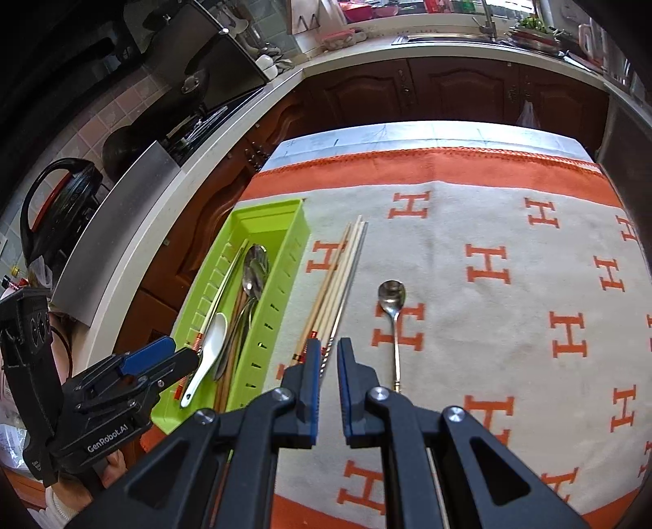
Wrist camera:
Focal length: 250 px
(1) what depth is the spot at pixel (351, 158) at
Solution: About 369 mm from the camera.
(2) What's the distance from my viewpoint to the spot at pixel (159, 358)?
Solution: Approximately 180 mm.
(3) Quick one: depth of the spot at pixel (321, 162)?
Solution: About 389 mm from the camera.
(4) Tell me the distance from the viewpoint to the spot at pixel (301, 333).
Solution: Roughly 246 mm from the viewpoint.
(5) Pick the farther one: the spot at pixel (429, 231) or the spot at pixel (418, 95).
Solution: the spot at pixel (418, 95)
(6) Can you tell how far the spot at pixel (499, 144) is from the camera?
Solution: Somewhere near 288 mm.
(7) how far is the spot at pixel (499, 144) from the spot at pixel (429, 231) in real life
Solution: Around 242 mm, point to point.
